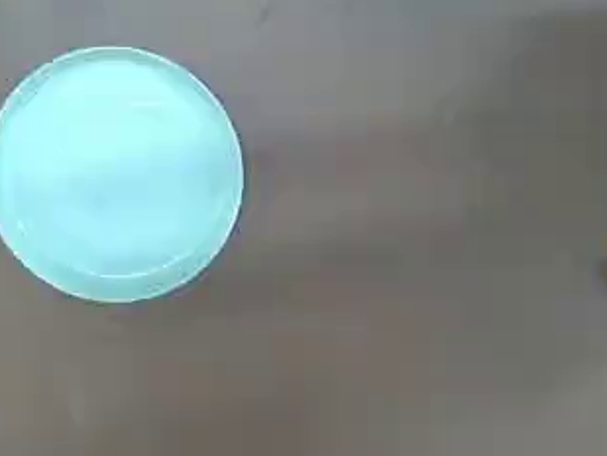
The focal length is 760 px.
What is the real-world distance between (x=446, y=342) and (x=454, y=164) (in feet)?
0.46

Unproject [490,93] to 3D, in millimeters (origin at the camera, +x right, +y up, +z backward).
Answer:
(130, 96, -571)

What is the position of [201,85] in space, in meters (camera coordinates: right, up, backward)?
(-0.071, 0.098, -0.521)

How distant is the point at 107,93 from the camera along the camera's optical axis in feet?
1.73

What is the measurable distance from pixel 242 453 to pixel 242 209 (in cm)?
20.2

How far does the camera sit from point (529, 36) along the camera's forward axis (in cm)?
56.5

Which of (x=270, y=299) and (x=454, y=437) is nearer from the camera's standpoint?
(x=270, y=299)

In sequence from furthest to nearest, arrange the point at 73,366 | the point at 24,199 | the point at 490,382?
the point at 490,382
the point at 73,366
the point at 24,199

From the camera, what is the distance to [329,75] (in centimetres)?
55.0

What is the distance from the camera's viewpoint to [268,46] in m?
0.54

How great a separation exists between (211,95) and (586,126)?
0.899 feet

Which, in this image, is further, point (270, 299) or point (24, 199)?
point (270, 299)

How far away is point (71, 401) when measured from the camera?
1.907ft

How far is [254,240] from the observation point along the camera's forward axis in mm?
571

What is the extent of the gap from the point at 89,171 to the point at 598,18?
37.5 cm

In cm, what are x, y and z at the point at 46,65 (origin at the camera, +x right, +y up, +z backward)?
(-17.5, 11.1, -50.0)

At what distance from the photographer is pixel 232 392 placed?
59.9cm

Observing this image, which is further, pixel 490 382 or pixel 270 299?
pixel 490 382

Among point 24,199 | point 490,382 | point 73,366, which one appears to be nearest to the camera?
point 24,199

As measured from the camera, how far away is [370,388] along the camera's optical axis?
0.61 meters

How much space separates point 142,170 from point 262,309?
0.14 metres

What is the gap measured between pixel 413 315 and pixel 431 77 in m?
0.18

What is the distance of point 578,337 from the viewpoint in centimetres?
62.9
